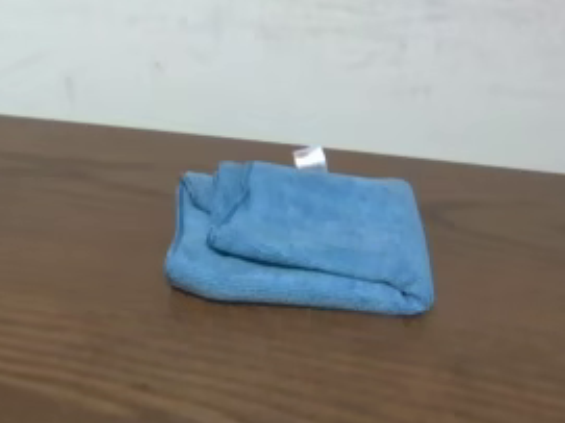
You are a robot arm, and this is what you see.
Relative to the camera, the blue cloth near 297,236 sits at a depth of 41.8 centimeters.
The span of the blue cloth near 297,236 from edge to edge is 15.4 centimeters.
